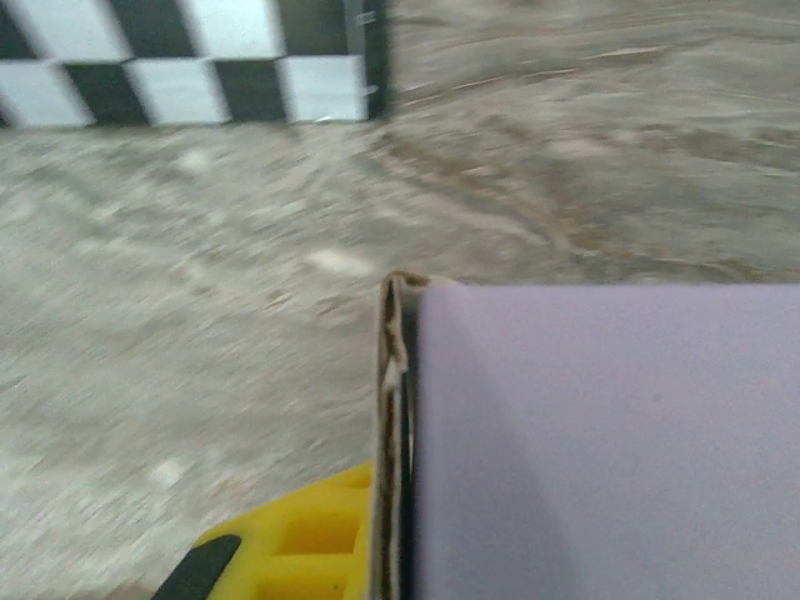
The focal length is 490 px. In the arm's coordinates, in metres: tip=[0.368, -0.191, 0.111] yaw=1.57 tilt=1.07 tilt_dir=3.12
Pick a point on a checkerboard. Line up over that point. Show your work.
Checkerboard: at (84, 63)
Spot straight below the gripper: (402, 558)
Error right in the image ≈ -0.169 m
Error up in the image ≈ 0.222 m
Image right, in the arm's axes = (cos(yaw), sin(yaw)) = (cos(1.57), sin(1.57)) = (0.001, 1.000)
Image up, in the arm's axes = (-sin(yaw), cos(yaw)) = (-1.000, 0.001)
Move = error right × image right + error up × image up = -0.169 × (0.001, 1.000) + 0.222 × (-1.000, 0.001) = (-0.222, -0.169) m
Goal = tip + move = (0.368, -0.191) + (-0.222, -0.169) = (0.146, -0.360) m
Distance to move = √((-0.222)² + (-0.169)²) = 0.279 m
Lined up before the move (within 0.02 m)? 0.279 ≥ 0.02, so no
